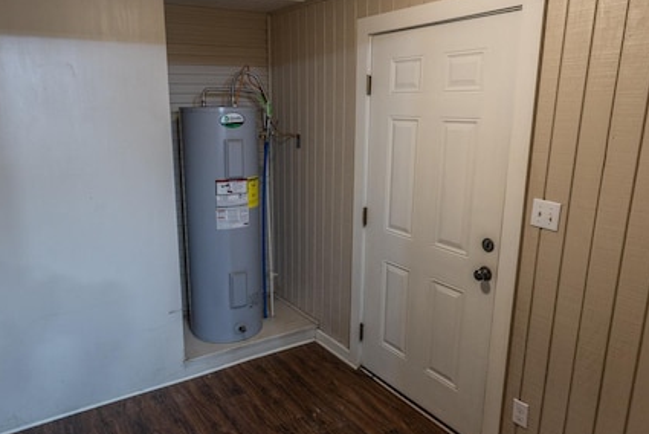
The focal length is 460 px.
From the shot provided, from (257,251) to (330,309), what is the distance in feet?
2.12

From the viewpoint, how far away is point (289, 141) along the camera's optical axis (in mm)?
3393

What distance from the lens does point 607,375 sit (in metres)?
1.76

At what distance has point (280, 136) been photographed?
3458 mm

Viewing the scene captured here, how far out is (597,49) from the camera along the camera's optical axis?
1.65 meters

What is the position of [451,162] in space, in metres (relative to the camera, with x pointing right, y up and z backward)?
(0.59, 0.25, -2.22)

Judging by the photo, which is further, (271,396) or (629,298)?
(271,396)

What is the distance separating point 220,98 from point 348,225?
1.42 m

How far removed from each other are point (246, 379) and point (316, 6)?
93.7 inches

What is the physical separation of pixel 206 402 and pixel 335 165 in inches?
63.6

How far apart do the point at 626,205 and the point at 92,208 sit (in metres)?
2.33

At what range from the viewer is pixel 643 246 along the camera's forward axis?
5.32 feet

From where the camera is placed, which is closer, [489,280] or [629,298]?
[629,298]

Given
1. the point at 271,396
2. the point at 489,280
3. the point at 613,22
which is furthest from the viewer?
the point at 271,396

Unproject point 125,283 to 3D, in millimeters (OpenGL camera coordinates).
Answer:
(-1113, -372, -2487)

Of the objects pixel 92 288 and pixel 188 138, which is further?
pixel 188 138

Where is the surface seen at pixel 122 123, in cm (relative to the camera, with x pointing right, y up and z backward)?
(-106, 49, -233)

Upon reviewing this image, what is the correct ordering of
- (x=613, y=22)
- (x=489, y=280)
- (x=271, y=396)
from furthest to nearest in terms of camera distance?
(x=271, y=396), (x=489, y=280), (x=613, y=22)

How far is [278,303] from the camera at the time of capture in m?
3.71

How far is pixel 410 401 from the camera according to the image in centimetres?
263

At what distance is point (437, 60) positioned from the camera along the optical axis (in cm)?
221

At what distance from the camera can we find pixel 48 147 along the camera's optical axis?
7.07 feet

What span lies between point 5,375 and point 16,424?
0.94ft
